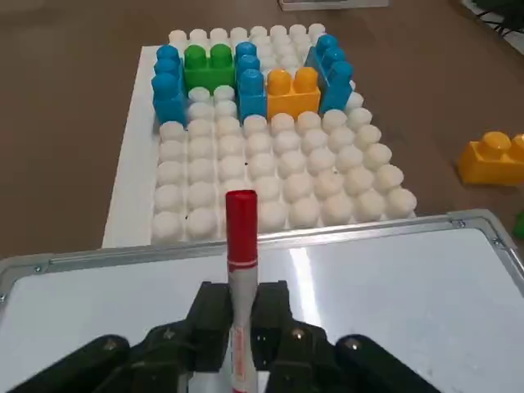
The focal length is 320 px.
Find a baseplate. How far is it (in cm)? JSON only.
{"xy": [270, 181], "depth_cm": 31.0}
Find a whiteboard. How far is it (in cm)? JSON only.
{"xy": [393, 286], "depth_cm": 25.8}
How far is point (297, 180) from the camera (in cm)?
31.1
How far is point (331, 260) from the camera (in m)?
0.271
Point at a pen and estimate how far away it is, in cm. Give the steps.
Location: (241, 237)
Endpoints: (231, 291), (255, 291)
Size in the image = 255 - 231 = 24 px
Real size ≈ 1.0 cm
Distance = focal length × real size / size in the image = 320 × 1.0 / 24 = 13.3 cm
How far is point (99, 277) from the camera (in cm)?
25.8
